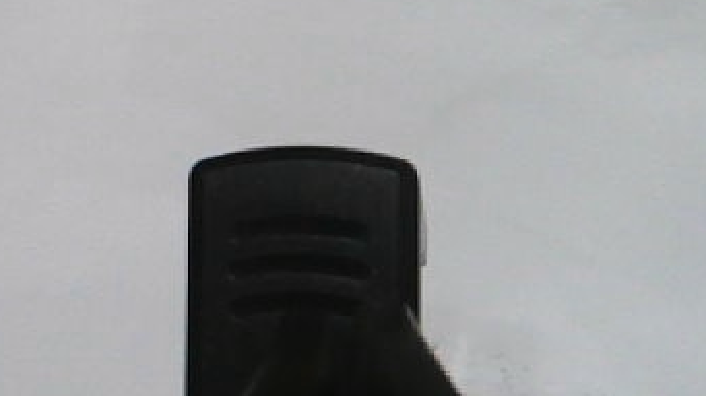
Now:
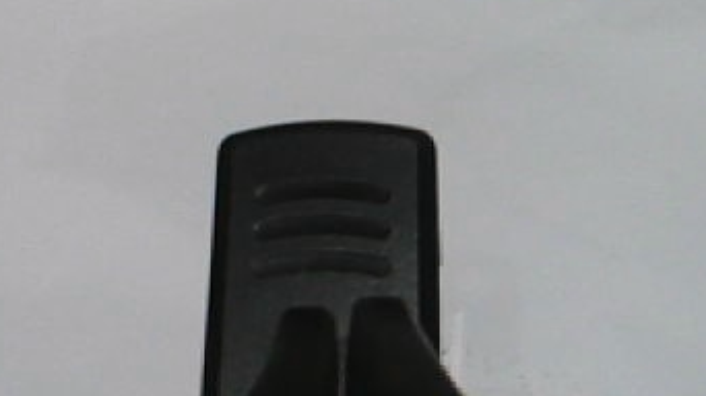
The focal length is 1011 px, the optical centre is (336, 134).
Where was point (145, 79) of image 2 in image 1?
[168, 93]
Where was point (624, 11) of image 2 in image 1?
[608, 38]
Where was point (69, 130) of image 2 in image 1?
[98, 140]
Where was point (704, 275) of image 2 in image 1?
[672, 283]
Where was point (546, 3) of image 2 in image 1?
[536, 29]
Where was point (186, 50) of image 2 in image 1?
[206, 67]
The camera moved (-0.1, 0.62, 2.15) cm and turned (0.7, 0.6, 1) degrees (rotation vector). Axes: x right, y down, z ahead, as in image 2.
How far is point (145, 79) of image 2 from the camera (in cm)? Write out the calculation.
Same point in image 1: (168, 93)
Lens distortion: small
Corrected for the turn = (168, 93) rotated by (-0.7, -0.6, -1) degrees = (157, 108)
Shift in y = 108 - 79 = 29 px
Pixels from centre = 108 - 134 = -26 px
Depth = (focal length × move down - pixels from centre × move ahead) / shift = (1011 × 0.62 - (-26) × 2.15) / 29 = (626.82 - (-55.9)) / 29 = 682.72 / 29 = 23.5 cm
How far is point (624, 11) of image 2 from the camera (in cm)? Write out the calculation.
Same point in image 1: (608, 38)
Lens distortion: small
Corrected for the turn = (608, 38) rotated by (-0.7, -0.6, -1) degrees = (595, 46)
Shift in y = 46 - 11 = 35 px
Pixels from centre = 46 - 134 = -88 px
Depth = (focal length × move down - pixels from centre × move ahead) / shift = (1011 × 0.62 - (-88) × 2.15) / 35 = (626.82 - (-189.2)) / 35 = 816.02 / 35 = 23.3 cm
